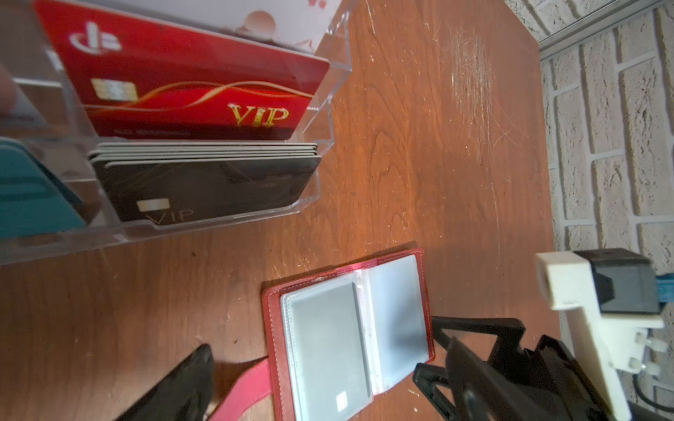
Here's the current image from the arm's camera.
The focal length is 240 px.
Which of the image's two halves, right or left, should you print if you want the red VIP card @ <165, 81> in the print?
Options: right | left
left
If the items were numbered upward starting from the bottom of the picture, which of the red VIP card @ <165, 81> or the black card @ <169, 192> gets the smaller number?
Options: the red VIP card | the black card
the black card
If this photo were mirrored horizontally, on which side of the gripper would the red VIP card @ <165, 81> appear, left or right?
Options: left | right
right
Is the pixel column number of the black card @ <169, 192> higher than that of the image's centre column?
Options: yes | no
no
